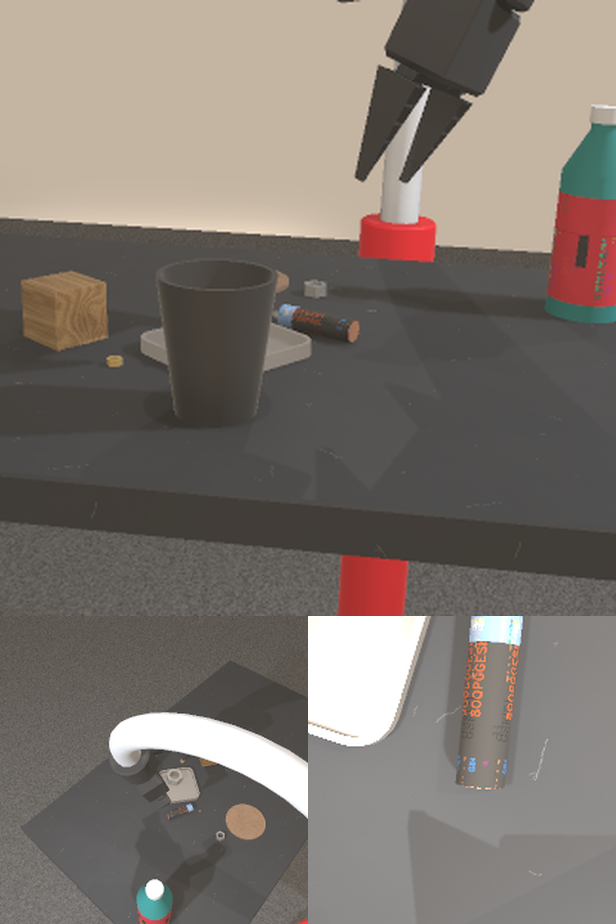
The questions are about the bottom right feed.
Relative to the camera, the spot at (604, 773) sits at a depth of 9.7 in.
From the lens, the battery at (489, 695) is about 9.1 in away.
From where the picture was taken, the spot at (539, 683) is about 9.7 in away.
